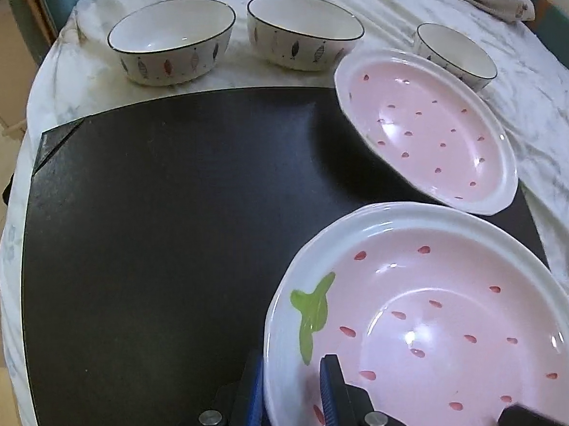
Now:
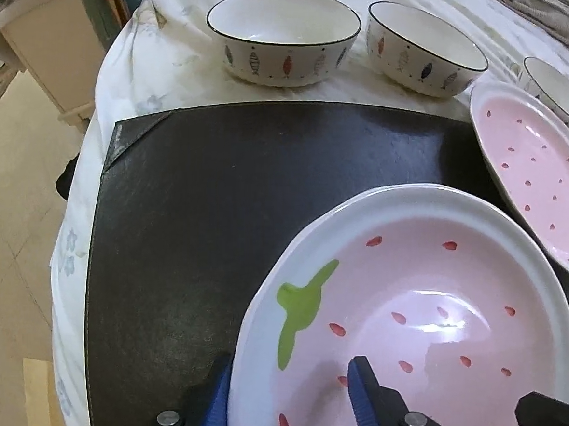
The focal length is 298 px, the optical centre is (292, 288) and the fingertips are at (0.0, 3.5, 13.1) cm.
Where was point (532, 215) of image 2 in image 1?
[411, 161]
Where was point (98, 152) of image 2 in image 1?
[29, 160]
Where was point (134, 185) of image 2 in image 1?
[58, 183]
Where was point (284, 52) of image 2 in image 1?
[163, 57]
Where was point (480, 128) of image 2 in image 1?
[346, 91]
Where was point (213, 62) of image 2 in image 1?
[118, 72]
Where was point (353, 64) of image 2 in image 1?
[239, 53]
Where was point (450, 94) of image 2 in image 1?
[326, 66]
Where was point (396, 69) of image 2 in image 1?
[270, 52]
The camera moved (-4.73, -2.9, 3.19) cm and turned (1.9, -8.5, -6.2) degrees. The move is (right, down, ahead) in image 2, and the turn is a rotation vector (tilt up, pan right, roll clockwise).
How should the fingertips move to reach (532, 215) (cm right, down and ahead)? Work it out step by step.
In image 1: (411, 161)
Lens distortion: too large to triangulate
Depth: about 17.2 cm
Right of the camera: about 18.8 cm
Down from the camera: about -5.7 cm
From the fingertips = (right, down, depth) - fingertips = (18.8, -5.7, 17.2) - (0.0, 3.5, 13.1) = (18.8, -9.2, 4.1) cm
Would the fingertips close on that exact spot? no
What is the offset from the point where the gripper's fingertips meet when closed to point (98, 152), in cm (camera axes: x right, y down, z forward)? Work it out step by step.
In image 1: (29, 160)
Lens distortion: too large to triangulate
Depth: about 16.5 cm
Right of the camera: about -14.0 cm
Down from the camera: about -9.8 cm
From the fingertips = (right, down, depth) - fingertips = (-14.0, -9.8, 16.5) - (0.0, 3.5, 13.1) = (-14.0, -13.3, 3.4) cm
Would the fingertips close on that exact spot? no
